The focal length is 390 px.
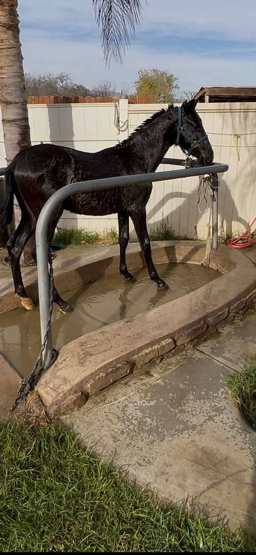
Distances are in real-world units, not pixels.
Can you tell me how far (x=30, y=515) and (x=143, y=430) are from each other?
28.1 inches

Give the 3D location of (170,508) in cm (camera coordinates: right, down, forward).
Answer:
(18, 97, 169)

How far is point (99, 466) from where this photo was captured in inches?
73.2

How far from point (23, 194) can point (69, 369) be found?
167 centimetres

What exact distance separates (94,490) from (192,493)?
430 millimetres

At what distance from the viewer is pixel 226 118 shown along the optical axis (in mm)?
5455

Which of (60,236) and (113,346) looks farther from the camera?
(60,236)

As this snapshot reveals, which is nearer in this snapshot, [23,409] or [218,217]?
[23,409]

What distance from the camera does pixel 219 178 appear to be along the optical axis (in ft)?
18.7

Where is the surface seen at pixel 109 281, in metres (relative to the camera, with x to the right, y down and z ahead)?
(-0.22, 0.04, 4.37)

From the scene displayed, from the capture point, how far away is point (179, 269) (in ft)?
15.4

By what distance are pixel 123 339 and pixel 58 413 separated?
0.64m

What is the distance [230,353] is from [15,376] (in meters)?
1.52

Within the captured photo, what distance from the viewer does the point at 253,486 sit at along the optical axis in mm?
1817

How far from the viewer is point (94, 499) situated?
170cm

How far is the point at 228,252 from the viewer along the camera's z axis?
4425 mm

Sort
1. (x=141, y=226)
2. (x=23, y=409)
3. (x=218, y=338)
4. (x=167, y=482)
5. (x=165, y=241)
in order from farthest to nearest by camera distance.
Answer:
(x=165, y=241) > (x=141, y=226) > (x=218, y=338) > (x=23, y=409) > (x=167, y=482)

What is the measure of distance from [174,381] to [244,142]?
14.0 ft

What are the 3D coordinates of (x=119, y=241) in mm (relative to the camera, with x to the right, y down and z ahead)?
(-91, -395, 4147)

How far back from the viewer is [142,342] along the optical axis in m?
2.60

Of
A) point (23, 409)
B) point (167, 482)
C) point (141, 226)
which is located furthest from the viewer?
point (141, 226)

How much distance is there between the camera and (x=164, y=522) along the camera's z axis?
5.27 feet

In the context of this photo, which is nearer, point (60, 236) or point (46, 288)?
point (46, 288)
